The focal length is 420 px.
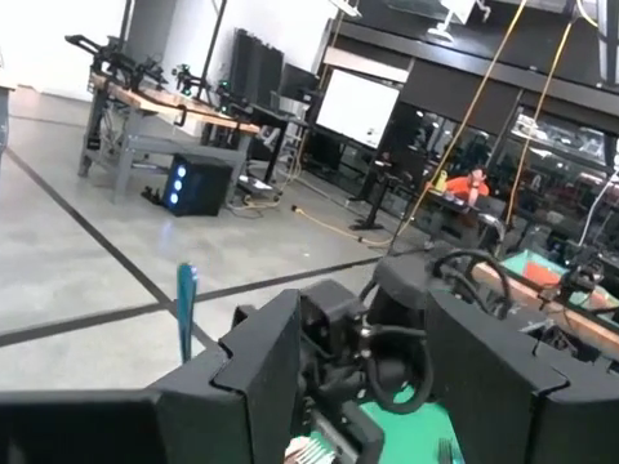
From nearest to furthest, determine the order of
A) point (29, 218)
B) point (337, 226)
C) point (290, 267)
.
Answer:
point (29, 218) → point (290, 267) → point (337, 226)

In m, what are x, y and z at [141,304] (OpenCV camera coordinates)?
(-0.863, 0.375, 2.174)

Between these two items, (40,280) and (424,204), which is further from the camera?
(424,204)

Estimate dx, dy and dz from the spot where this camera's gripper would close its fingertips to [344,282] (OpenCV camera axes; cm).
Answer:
(26.7, 37.9, 316.0)

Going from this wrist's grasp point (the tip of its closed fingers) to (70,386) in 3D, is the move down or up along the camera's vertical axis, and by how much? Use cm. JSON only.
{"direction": "down", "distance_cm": 55.7}

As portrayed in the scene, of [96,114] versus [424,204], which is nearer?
[96,114]

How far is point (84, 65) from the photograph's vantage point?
4.503 meters

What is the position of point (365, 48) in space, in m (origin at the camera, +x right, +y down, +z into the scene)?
(0.724, -2.354, 5.334)

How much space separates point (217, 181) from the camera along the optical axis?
3466 millimetres

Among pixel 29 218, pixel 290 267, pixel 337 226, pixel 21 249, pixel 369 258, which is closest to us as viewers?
pixel 21 249

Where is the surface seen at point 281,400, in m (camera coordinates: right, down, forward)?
(-0.005, 0.032, 0.078)

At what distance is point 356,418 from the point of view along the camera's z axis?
0.294 m

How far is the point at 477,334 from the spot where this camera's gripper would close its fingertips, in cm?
3.7

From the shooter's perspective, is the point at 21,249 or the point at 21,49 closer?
the point at 21,249

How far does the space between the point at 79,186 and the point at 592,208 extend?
461.6cm

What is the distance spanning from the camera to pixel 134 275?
2408 mm

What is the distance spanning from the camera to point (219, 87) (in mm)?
3746

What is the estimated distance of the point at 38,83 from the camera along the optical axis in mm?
4436

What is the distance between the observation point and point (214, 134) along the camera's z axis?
3.806 m

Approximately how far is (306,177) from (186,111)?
2874mm

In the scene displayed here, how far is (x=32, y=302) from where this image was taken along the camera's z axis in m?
1.931

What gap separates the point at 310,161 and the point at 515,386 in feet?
19.867

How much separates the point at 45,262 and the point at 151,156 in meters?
1.495

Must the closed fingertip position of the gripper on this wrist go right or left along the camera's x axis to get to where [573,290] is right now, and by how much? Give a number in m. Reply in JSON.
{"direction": "right", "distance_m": 1.187}

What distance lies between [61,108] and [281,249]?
3.262 meters

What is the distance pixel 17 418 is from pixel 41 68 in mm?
5393

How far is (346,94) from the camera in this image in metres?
5.484
